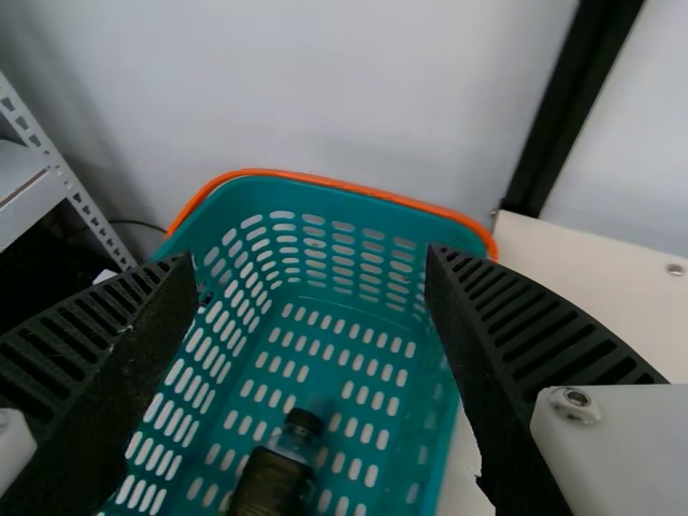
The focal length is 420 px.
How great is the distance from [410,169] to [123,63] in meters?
0.399

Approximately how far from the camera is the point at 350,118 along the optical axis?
0.462 meters

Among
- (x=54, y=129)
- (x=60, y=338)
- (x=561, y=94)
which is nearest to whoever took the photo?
(x=60, y=338)

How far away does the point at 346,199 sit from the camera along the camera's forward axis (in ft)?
1.231

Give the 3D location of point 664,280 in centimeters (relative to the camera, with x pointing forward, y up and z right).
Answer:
(37.0, -2.6, 28.6)

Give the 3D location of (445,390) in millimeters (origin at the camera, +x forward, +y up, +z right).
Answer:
(273, -91, 66)

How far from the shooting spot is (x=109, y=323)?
0.093 metres

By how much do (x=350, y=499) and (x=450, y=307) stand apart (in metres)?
0.350

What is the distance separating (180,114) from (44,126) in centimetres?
36.0

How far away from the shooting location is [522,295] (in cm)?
9.9

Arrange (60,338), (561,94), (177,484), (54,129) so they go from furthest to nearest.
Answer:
(54,129) → (177,484) → (561,94) → (60,338)

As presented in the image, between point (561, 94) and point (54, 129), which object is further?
point (54, 129)

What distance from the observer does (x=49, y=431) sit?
0.228ft

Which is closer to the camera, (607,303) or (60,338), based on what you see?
(60,338)

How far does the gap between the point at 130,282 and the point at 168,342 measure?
19 mm

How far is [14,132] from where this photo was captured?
0.618 m

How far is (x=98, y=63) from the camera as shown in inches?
22.12

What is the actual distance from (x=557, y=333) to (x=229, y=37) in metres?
0.467

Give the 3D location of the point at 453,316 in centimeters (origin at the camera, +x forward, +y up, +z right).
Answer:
(10.8, -1.7, 2.8)

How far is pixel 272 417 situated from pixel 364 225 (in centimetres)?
22.1

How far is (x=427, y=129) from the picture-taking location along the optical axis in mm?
430

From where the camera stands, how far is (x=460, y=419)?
31.2 cm

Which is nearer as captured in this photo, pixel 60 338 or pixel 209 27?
pixel 60 338
